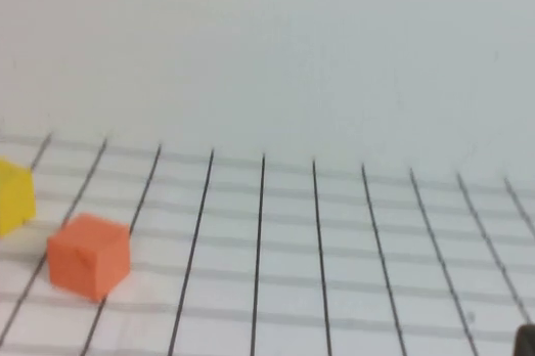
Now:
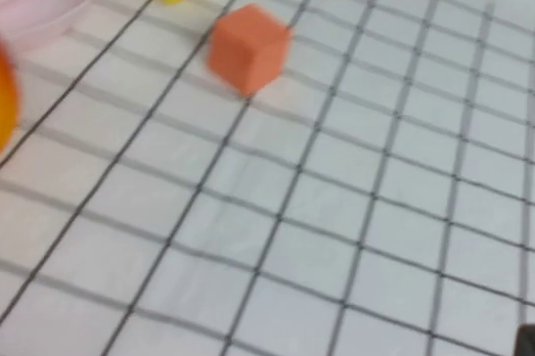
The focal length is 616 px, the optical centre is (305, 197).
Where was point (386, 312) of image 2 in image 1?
out of view
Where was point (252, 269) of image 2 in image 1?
out of view
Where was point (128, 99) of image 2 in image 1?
out of view
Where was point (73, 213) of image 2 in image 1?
out of view
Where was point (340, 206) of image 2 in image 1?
out of view
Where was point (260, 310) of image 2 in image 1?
out of view
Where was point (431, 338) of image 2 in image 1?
out of view
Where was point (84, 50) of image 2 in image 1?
out of view
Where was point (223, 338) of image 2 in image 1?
out of view
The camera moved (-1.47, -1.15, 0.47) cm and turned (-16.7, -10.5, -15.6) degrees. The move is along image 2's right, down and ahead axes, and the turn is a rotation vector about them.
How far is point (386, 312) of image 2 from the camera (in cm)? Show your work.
Match in image 1: out of view, so can't triangulate
Depth ≈ 30.9 cm
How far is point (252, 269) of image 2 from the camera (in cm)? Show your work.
Match in image 1: out of view, so can't triangulate
Depth ≈ 30.4 cm
